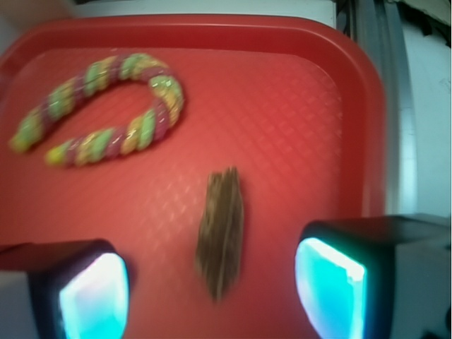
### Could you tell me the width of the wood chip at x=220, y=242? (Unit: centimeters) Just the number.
2.4

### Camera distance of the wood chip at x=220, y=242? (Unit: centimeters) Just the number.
12.2

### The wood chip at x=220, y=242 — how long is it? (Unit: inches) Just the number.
2.8

